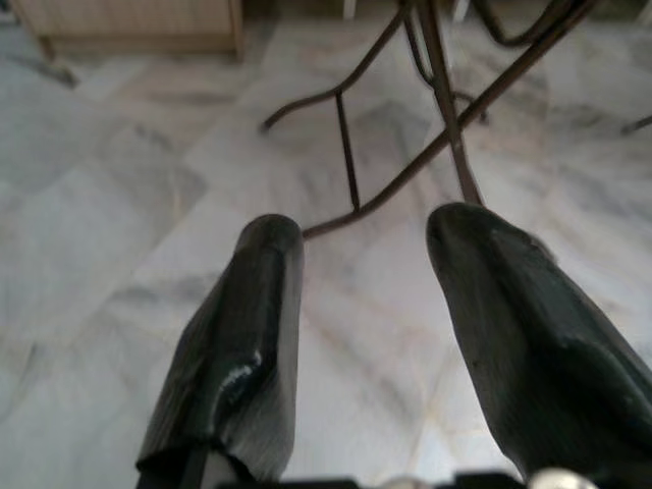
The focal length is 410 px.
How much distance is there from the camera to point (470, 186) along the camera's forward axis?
0.72 meters

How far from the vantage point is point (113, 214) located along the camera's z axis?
3.049ft

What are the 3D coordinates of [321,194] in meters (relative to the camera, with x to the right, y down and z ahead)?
(-0.019, -0.118, 0.994)

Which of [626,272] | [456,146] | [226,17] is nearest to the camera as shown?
[456,146]

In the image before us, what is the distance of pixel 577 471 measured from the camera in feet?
0.31

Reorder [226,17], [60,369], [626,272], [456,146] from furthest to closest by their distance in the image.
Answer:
[226,17] > [626,272] > [60,369] > [456,146]

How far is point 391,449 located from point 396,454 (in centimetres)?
1.1

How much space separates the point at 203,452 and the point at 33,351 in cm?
84.9

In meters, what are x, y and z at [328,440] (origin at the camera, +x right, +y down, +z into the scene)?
(-0.001, 0.333, 0.691)

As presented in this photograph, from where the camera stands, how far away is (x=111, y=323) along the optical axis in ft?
2.66

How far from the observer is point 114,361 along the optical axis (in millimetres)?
772

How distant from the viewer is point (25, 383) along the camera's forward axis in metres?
0.74

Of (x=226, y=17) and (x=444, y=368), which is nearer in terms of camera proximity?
(x=444, y=368)

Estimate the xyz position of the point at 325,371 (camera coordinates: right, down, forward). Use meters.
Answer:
(-0.007, 0.237, 0.759)

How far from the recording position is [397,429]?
70.8 cm

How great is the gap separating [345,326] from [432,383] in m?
0.19

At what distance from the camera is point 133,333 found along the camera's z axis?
80.2 cm

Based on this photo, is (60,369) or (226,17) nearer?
(60,369)

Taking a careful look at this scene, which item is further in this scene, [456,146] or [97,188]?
[97,188]

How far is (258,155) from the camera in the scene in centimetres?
105.3

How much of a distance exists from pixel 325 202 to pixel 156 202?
0.40m

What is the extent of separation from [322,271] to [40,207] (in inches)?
26.18

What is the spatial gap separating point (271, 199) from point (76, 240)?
0.44 metres
